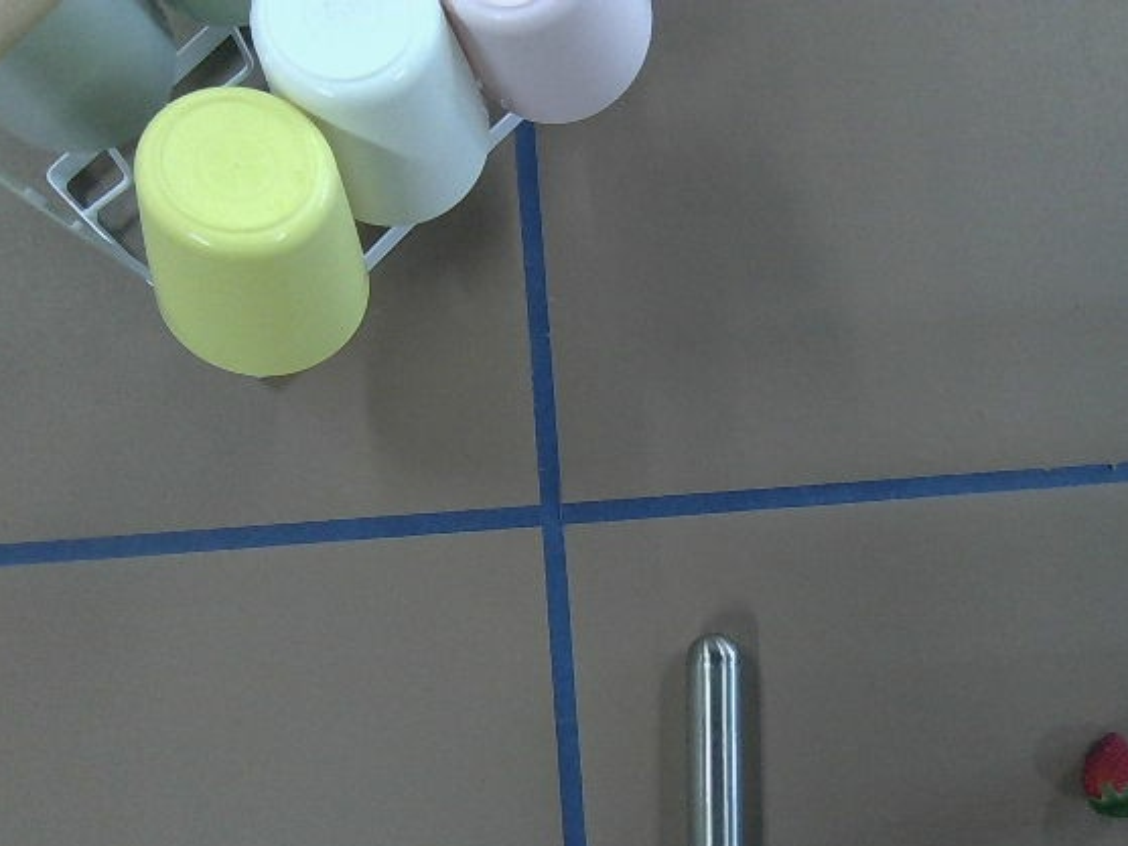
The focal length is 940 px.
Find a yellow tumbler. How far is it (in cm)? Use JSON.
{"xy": [246, 218], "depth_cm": 28.0}
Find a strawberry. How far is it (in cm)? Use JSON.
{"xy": [1120, 782], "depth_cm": 41.0}
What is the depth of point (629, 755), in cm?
42.5
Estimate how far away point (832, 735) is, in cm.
43.0
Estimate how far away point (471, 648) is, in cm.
42.5
